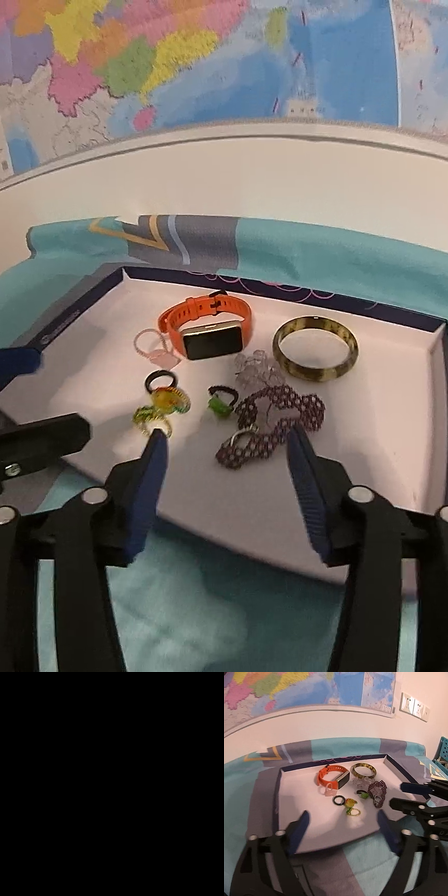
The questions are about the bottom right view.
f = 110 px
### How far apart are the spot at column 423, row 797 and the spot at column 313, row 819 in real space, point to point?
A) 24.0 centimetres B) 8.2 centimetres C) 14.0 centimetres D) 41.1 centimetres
A

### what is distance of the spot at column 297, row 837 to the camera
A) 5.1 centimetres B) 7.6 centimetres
B

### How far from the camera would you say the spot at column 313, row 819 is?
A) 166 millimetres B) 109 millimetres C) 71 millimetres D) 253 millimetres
A

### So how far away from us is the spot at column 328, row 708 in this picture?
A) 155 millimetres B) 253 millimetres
B

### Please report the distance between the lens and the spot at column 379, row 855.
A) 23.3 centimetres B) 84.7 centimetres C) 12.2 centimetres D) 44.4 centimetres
C

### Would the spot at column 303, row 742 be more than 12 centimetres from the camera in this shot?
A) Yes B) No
A

